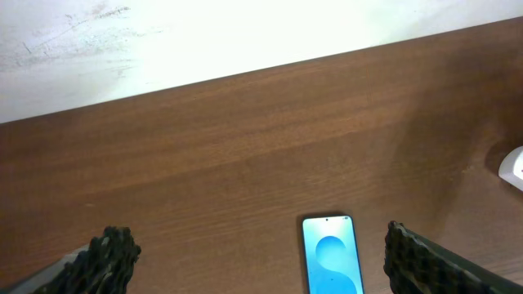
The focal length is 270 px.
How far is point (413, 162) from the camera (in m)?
0.422
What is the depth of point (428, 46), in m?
0.487
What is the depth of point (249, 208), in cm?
39.5
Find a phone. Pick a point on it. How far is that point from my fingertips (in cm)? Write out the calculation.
Where the fingertips would meet: at (259, 241), depth ≈ 9.5 cm
Phone: at (329, 236), depth ≈ 37.9 cm
Forward = object depth − fingertip depth = 37.9 − 9.5 = 28.4 cm
Right of the fingertips ≈ 9.8 cm
Down from the fingertips ≈ 9.4 cm
Total distance = √(forward² + right² + down²) = √(28.4² + 9.8² + 9.4²) = 31.5 cm
